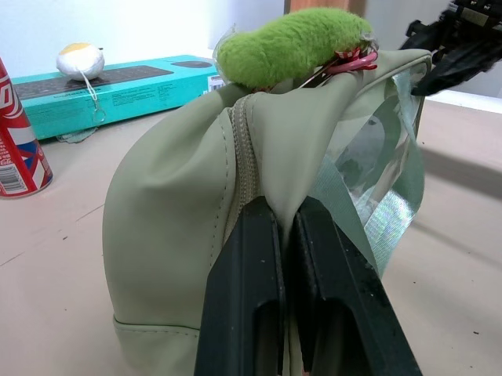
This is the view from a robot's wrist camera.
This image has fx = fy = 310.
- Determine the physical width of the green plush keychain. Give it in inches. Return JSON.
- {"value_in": 1.0}
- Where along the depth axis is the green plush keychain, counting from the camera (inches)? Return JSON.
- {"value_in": 4.7}
